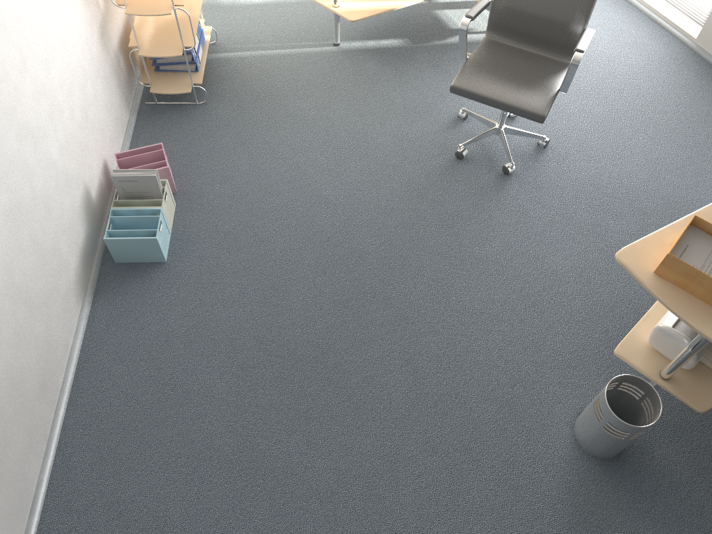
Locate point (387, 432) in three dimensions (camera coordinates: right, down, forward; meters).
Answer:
(0.13, 0.69, 2.57)

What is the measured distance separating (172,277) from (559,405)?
6.16 feet

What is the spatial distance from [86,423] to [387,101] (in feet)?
7.91

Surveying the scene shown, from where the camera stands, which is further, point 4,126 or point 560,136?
point 560,136

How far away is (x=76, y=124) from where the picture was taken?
2815 mm

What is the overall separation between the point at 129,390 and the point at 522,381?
1.71 meters

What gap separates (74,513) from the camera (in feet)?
7.76

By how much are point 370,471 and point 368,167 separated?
1667 millimetres

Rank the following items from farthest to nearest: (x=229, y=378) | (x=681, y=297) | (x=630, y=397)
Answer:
(x=229, y=378)
(x=630, y=397)
(x=681, y=297)

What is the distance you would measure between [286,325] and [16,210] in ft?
3.92

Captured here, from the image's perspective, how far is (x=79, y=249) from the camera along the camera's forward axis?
9.29 feet

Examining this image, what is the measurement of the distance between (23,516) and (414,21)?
361 cm

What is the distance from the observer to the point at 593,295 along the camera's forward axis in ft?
9.77

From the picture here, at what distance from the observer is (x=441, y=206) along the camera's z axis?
3271 millimetres

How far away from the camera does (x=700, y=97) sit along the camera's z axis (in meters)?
3.82

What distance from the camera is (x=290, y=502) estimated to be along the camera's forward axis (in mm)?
2406

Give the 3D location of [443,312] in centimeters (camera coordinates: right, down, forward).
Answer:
(41, 21, 290)

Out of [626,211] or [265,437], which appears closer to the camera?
[265,437]

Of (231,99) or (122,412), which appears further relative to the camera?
(231,99)

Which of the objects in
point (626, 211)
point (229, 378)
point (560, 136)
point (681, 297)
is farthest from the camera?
point (560, 136)

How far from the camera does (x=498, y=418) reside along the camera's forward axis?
2617 mm

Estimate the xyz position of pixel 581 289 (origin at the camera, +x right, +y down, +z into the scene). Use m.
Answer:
(1.10, 0.11, 3.00)

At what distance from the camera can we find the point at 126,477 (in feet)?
8.02
